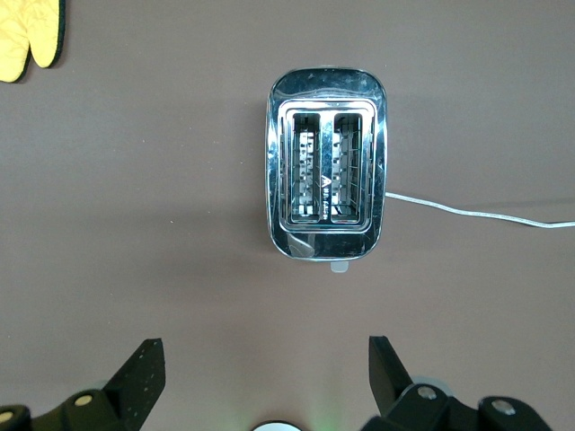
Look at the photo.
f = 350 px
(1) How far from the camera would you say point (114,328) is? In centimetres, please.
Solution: 69.6 cm.
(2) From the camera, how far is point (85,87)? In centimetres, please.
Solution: 61.8 cm.
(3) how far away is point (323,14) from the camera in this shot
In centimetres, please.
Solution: 58.2 cm.
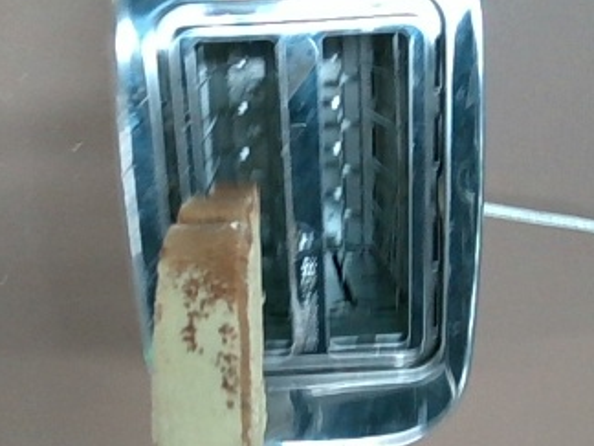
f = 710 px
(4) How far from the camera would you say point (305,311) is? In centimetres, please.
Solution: 32.5 cm.
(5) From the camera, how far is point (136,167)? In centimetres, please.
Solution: 29.6 cm.
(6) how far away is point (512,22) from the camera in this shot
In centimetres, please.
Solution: 46.7 cm.
